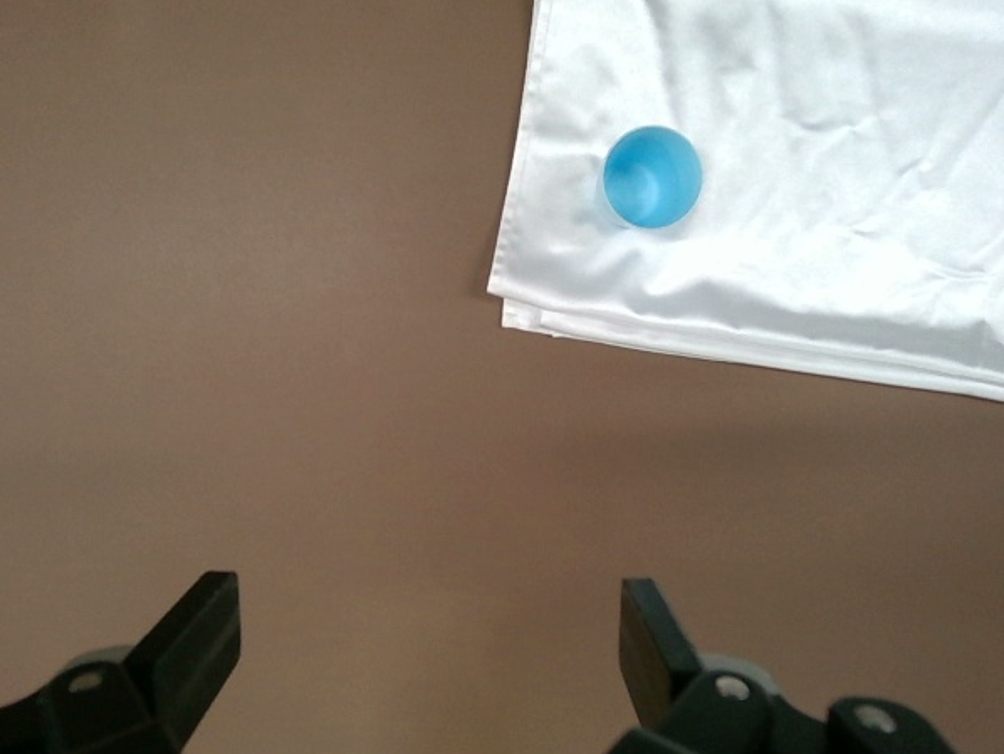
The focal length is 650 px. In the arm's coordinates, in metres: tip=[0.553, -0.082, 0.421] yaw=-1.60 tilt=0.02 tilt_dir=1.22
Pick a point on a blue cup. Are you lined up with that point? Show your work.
Blue cup: at (652, 177)
Where the gripper would land: (470, 392)
Gap right in the image ≈ 0.140 m
Gap up in the image ≈ 0.170 m
Image right, in the arm's axes = (cos(yaw), sin(yaw)) = (cos(-1.60), sin(-1.60)) = (-0.029, -1.000)
Image up, in the arm's axes = (-sin(yaw), cos(yaw)) = (1.000, -0.029)
Move = gap right × image right + gap up × image up = 0.140 × (-0.029, -1.000) + 0.170 × (1.000, -0.029) = (0.166, -0.145) m
Goal = tip + move = (0.553, -0.082) + (0.166, -0.145) = (0.719, -0.227) m
Distance to move = √(0.166² + (-0.145)²) = 0.220 m
Lined up (within 0.02 m)? 0.220 ≥ 0.02, so no
